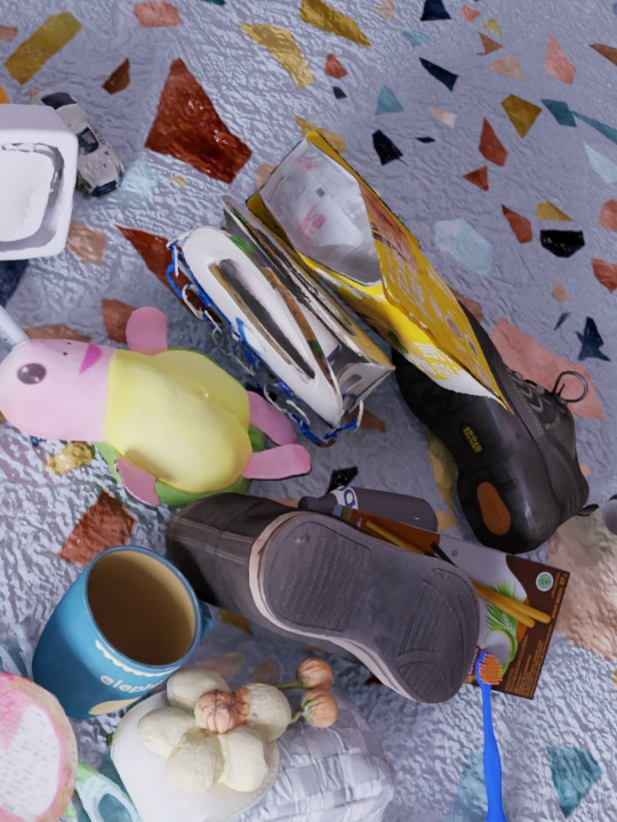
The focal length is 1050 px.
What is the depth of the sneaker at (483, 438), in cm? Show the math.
Edge pixels: (460, 306), (569, 519)
Physical size across the line of sight: about 20.2 cm
Size in the image = sqrt((569 - 460)^2 + (519 - 306)^2) = 239 px
Depth = focal length * physical size / size in the image = 1050 * 20.2 / 239 = 88.7 cm
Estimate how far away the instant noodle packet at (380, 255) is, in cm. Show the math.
Edge pixels: (271, 172), (514, 408)
Physical size across the line of sight: about 25.3 cm
Size in the image = sqrt((514 - 271)^2 + (408 - 172)^2) = 339 px
Depth = focal length * physical size / size in the image = 1050 * 25.3 / 339 = 78.4 cm
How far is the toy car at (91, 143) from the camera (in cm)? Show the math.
Edge pixels: (54, 91), (109, 193)
Physical size across the line of sight: about 9.8 cm
Size in the image = sqrt((109 - 54)^2 + (193 - 91)^2) = 116 px
Depth = focal length * physical size / size in the image = 1050 * 9.8 / 116 = 88.7 cm
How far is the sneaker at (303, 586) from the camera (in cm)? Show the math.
Edge pixels: (176, 512), (475, 655)
Physical size across the line of sight: about 22.3 cm
Size in the image = sqrt((475 - 176)^2 + (655 - 512)^2) = 331 px
Depth = focal length * physical size / size in the image = 1050 * 22.3 / 331 = 70.7 cm
